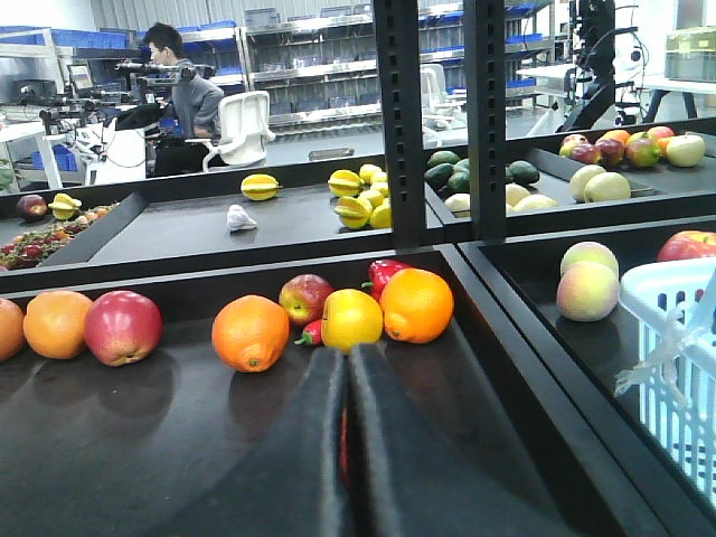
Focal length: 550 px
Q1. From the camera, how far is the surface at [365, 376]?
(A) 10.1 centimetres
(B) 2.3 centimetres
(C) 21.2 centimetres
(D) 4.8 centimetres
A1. A

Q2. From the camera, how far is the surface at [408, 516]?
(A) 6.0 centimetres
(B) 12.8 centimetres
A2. A

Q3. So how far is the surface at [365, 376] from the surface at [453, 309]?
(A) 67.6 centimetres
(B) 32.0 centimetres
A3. A

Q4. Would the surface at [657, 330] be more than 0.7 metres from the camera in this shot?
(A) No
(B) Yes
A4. A

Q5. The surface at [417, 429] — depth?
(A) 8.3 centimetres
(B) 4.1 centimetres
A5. A

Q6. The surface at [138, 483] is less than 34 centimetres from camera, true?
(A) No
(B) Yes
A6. A

